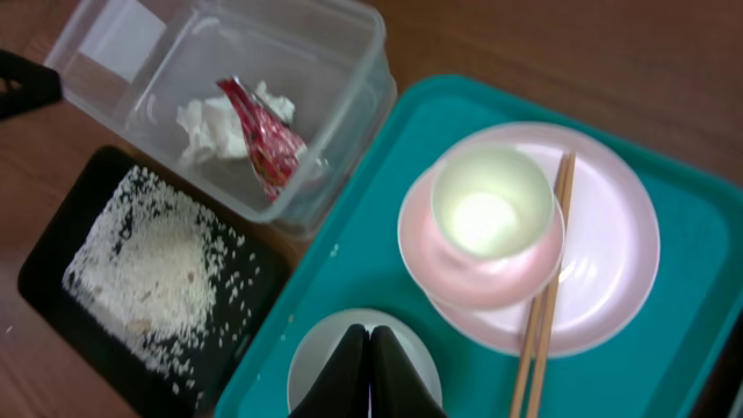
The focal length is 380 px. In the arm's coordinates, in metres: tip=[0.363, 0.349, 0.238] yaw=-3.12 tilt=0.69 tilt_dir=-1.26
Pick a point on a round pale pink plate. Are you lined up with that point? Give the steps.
Round pale pink plate: pixel (612, 239)
Going straight down, the gripper lands at: (434, 310)
Error right in the picture: about 0.136 m
Error up in the picture: about 0.054 m
Picture right, in the arm's axes = (cos(yaw), sin(yaw)) = (cos(-3.12), sin(-3.12)) = (-1.000, -0.022)
Picture up, in the arm's axes = (-sin(yaw), cos(yaw)) = (0.022, -1.000)
Move = error right * picture right + error up * picture up = 0.136 * (-1.000, -0.022) + 0.054 * (0.022, -1.000) = (-0.135, -0.057) m
Goal = tip + move = (0.363, 0.349) + (-0.135, -0.057) = (0.228, 0.292) m
Length of the move = sqrt((-0.135)^2 + (-0.057)^2) = 0.147 m
Lined up (within 0.02 m)? 0.147 >= 0.02, so no
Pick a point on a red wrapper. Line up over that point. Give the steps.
Red wrapper: pixel (276, 146)
Going straight down, the gripper lands at: (434, 310)
Error right in the picture: about -0.146 m
Error up in the picture: about 0.153 m
Picture right, in the arm's axes = (cos(yaw), sin(yaw)) = (cos(-3.12), sin(-3.12)) = (-1.000, -0.022)
Picture up, in the arm's axes = (-sin(yaw), cos(yaw)) = (0.022, -1.000)
Move = error right * picture right + error up * picture up = -0.146 * (-1.000, -0.022) + 0.153 * (0.022, -1.000) = (0.149, -0.150) m
Goal = tip + move = (0.363, 0.349) + (0.149, -0.150) = (0.512, 0.199) m
Length of the move = sqrt(0.149^2 + (-0.150)^2) = 0.211 m
Lined up already (within 0.02 m)? 0.211 >= 0.02, so no
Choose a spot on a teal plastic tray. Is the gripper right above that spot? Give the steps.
Teal plastic tray: pixel (639, 376)
Going straight down, the gripper lands at: (434, 310)
Error right in the picture: about 0.148 m
Error up in the picture: about -0.046 m
Picture right, in the arm's axes = (cos(yaw), sin(yaw)) = (cos(-3.12), sin(-3.12)) = (-1.000, -0.022)
Picture up, in the arm's axes = (-sin(yaw), cos(yaw)) = (0.022, -1.000)
Move = error right * picture right + error up * picture up = 0.148 * (-1.000, -0.022) + (-0.046) * (0.022, -1.000) = (-0.149, 0.043) m
Goal = tip + move = (0.363, 0.349) + (-0.149, 0.043) = (0.214, 0.392) m
Length of the move = sqrt((-0.149)^2 + 0.043^2) = 0.155 m
Lined up (within 0.02 m)? 0.155 >= 0.02, so no
